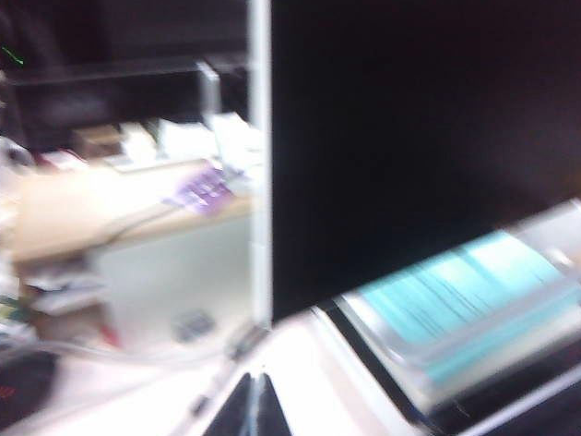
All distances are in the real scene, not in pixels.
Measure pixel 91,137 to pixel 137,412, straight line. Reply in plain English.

Roughly 31.9 cm.

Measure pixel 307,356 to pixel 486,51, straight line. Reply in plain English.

Roughly 37.4 cm.

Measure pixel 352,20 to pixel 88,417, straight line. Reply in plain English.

Roughly 44.6 cm.

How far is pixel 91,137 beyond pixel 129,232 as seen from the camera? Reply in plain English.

Looks like 6.7 cm.

